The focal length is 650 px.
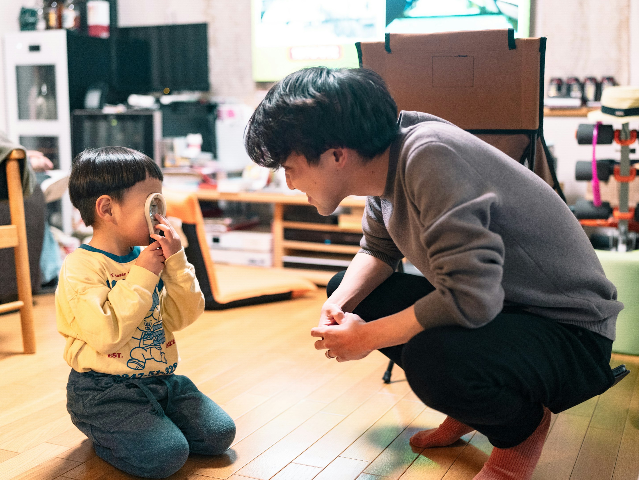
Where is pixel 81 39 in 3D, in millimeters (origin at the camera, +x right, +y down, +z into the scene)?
(-1432, -1209, 3954)

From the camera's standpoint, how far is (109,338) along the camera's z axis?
1.29 metres

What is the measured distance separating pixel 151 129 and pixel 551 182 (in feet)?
8.61

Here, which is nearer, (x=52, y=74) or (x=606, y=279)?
(x=606, y=279)

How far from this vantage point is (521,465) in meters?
1.17

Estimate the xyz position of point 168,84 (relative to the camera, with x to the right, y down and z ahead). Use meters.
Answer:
(-0.92, -0.95, 3.98)

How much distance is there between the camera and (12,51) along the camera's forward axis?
4.00 meters

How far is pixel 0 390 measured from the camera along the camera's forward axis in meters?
1.82

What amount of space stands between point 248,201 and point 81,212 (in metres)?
2.16

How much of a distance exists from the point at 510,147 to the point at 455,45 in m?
0.30

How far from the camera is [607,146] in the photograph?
3159 mm

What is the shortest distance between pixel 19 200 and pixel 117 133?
72.6 inches

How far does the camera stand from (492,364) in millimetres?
1026

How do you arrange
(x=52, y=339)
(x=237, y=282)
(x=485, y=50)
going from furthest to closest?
(x=237, y=282)
(x=52, y=339)
(x=485, y=50)

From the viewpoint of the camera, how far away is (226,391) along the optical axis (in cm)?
181

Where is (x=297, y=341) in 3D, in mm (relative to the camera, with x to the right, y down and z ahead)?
(-77, 358, 2309)

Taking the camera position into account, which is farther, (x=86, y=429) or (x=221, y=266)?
(x=221, y=266)

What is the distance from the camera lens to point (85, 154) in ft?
4.60

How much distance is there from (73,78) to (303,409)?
9.82 feet

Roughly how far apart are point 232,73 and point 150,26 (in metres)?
0.58

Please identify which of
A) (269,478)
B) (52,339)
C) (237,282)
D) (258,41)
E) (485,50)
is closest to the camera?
(269,478)

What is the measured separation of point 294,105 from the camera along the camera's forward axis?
3.36 feet

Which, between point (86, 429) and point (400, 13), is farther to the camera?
point (400, 13)
